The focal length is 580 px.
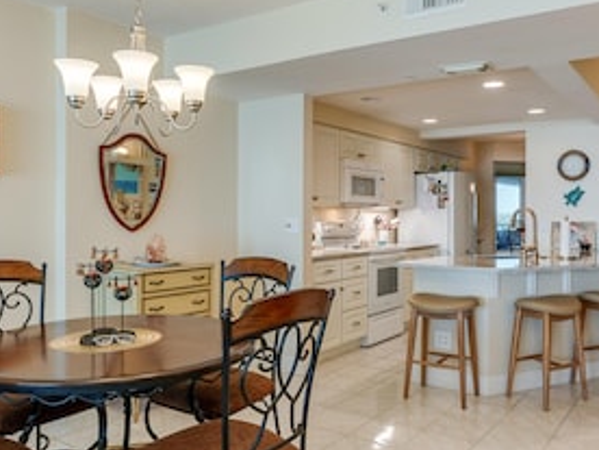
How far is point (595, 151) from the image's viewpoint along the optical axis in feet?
20.8

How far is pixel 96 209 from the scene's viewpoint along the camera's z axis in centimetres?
390

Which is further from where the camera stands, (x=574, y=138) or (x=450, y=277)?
(x=574, y=138)

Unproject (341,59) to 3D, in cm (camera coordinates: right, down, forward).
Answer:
(28, -105, 366)

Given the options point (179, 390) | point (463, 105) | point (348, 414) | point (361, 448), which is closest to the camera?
point (179, 390)

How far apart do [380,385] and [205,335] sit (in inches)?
94.0

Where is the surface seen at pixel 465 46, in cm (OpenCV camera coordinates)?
(98, -104, 335)

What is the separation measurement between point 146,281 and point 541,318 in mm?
2684

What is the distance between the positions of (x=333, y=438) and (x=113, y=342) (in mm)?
1618

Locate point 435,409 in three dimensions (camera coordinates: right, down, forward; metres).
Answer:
(0.91, 1.22, 3.78)

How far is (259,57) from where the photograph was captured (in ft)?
12.5

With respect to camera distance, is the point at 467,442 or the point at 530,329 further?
the point at 530,329

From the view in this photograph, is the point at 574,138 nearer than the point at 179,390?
No

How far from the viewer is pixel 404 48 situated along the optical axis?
11.1 ft

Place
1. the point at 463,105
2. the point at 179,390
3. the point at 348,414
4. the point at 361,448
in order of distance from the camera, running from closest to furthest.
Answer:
1. the point at 179,390
2. the point at 361,448
3. the point at 348,414
4. the point at 463,105

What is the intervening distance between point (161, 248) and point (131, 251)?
21 cm

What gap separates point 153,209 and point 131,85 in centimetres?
195

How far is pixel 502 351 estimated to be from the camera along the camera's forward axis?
413 cm

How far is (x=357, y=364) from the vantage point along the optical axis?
5.08 metres

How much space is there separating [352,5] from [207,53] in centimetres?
122

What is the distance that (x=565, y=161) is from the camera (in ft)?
21.5

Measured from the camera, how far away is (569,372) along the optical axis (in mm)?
4249

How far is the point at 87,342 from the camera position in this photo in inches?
88.6
